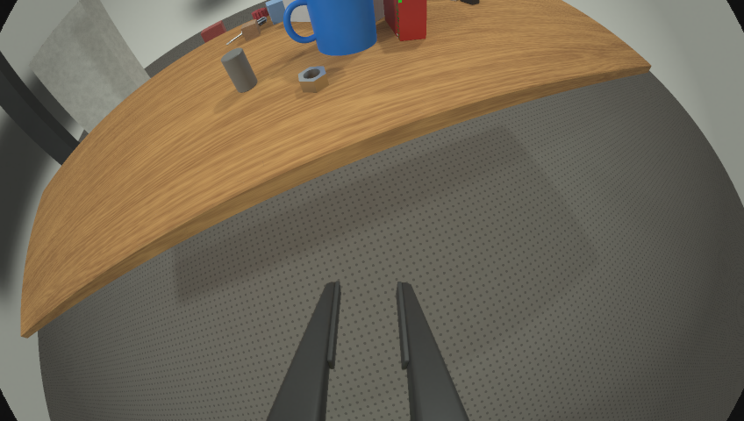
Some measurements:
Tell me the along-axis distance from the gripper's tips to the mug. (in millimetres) Roughly 284 millimeters.
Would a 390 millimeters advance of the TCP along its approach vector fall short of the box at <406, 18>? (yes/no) no
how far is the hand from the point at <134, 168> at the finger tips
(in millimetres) The point at <134, 168> is 403 millimeters away.
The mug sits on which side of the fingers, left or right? Left for the mug.
